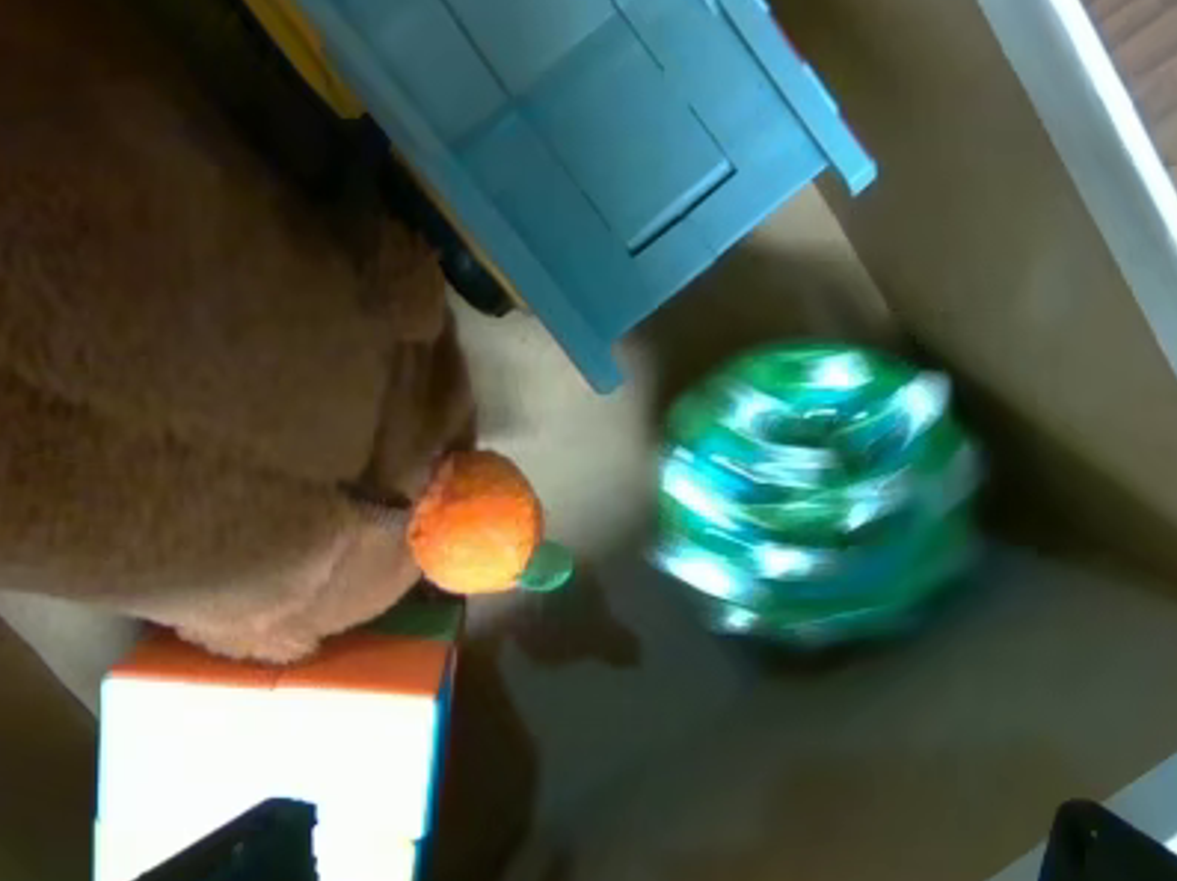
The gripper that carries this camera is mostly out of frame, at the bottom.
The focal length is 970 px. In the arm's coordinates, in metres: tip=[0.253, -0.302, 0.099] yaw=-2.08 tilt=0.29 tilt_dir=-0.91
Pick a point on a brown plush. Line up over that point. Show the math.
Brown plush: pixel (75, 363)
Spot straight below the gripper: (598, 577)
Gap right in the picture ≈ -0.060 m
Gap up in the picture ≈ 0.046 m
Picture right, in the arm's axes = (cos(yaw), sin(yaw)) = (cos(-2.08), sin(-2.08)) = (-0.487, -0.873)
Picture up, in the arm's axes = (-sin(yaw), cos(yaw)) = (0.873, -0.487)
Move = gap right × picture right + gap up × picture up = -0.060 × (-0.487, -0.873) + 0.046 × (0.873, -0.487) = (0.069, 0.030) m
Target = tip + move = (0.253, -0.302) + (0.069, 0.030) = (0.322, -0.272) m
Distance to move = √(0.069² + 0.030²) = 0.075 m
Already lined up (within 0.02 m)? 0.075 ≥ 0.02, so no
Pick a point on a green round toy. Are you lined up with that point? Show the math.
Green round toy: pixel (819, 470)
Spot straight below the gripper: (598, 577)
Gap right in the picture ≈ 0.041 m
Gap up in the picture ≈ 0.025 m
Picture right, in the arm's axes = (cos(yaw), sin(yaw)) = (cos(-2.08), sin(-2.08)) = (-0.487, -0.873)
Picture up, in the arm's axes = (-sin(yaw), cos(yaw)) = (0.873, -0.487)
Move = gap right × picture right + gap up × picture up = 0.041 × (-0.487, -0.873) + 0.025 × (0.873, -0.487) = (0.002, -0.048) m
Target = tip + move = (0.253, -0.302) + (0.002, -0.048) = (0.255, -0.350) m
Distance to move = √(0.002² + (-0.048)²) = 0.048 m
Lined up (within 0.02 m)? 0.048 ≥ 0.02, so no
